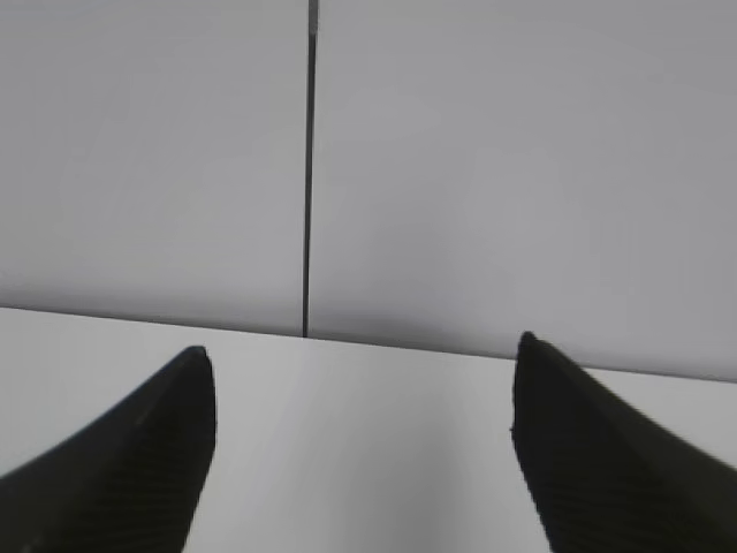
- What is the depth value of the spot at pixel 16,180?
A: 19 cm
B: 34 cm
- B: 34 cm
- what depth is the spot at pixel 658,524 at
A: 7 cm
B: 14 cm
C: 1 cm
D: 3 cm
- A: 7 cm
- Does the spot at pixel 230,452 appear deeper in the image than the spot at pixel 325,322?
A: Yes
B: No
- B: No
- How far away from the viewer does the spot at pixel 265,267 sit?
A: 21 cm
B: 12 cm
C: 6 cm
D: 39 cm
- D: 39 cm
